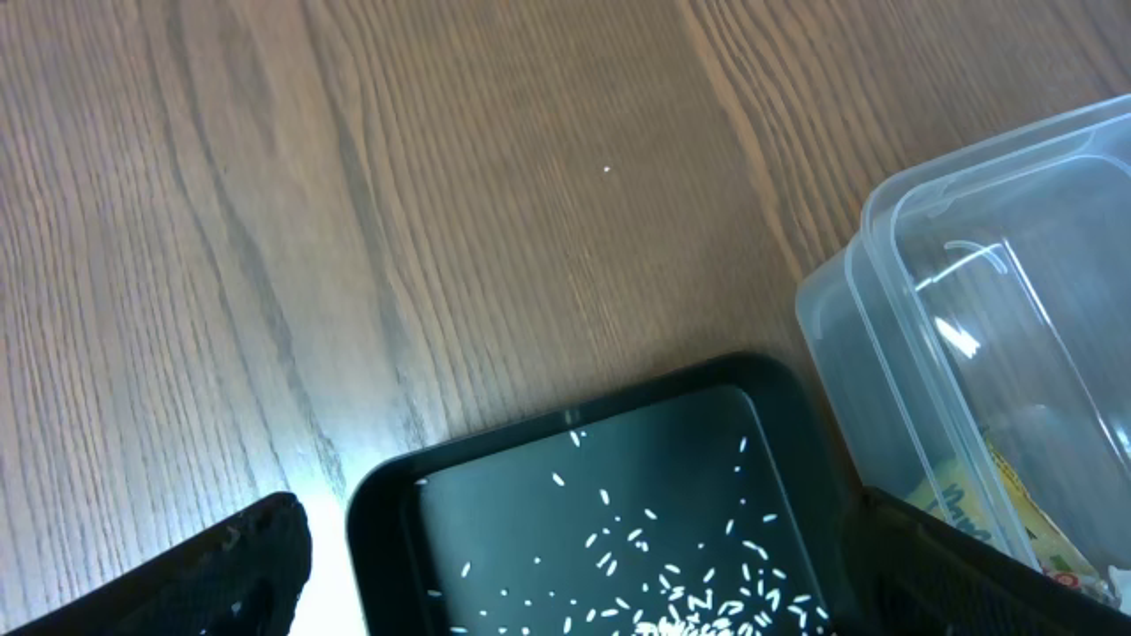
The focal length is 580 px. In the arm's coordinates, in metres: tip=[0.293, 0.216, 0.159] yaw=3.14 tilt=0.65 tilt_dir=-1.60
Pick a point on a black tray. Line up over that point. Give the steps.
Black tray: pixel (529, 469)
Where the gripper would land: (557, 467)
Gap right in the image: about -0.013 m
Gap up in the image: about -0.001 m
Image right, in the arm's axes = (cos(yaw), sin(yaw)) = (cos(3.14), sin(3.14)) = (-1.000, 0.002)
Image up, in the arm's axes = (-sin(yaw), cos(yaw)) = (-0.002, -1.000)
Move = gap right * image right + gap up * image up = -0.013 * (-1.000, 0.002) + (-0.001) * (-0.002, -1.000) = (0.013, 0.001) m
Goal = tip + move = (0.293, 0.216) + (0.013, 0.001) = (0.306, 0.217) m
Distance to move = sqrt(0.013^2 + 0.001^2) = 0.013 m
Lined up to begin with (within 0.02 m)? 0.013 < 0.02, so yes
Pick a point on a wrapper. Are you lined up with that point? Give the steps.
Wrapper: pixel (990, 504)
Where the gripper would land: (557, 467)
Gap right in the image: about 0.126 m
Gap up in the image: about -0.005 m
Image right, in the arm's axes = (cos(yaw), sin(yaw)) = (cos(3.14), sin(3.14)) = (-1.000, 0.002)
Image up, in the arm's axes = (-sin(yaw), cos(yaw)) = (-0.002, -1.000)
Move = gap right * image right + gap up * image up = 0.126 * (-1.000, 0.002) + (-0.005) * (-0.002, -1.000) = (-0.126, 0.005) m
Goal = tip + move = (0.293, 0.216) + (-0.126, 0.005) = (0.167, 0.221) m
Distance to move = sqrt((-0.126)^2 + 0.005^2) = 0.126 m
Lined up (within 0.02 m)? 0.126 >= 0.02, so no
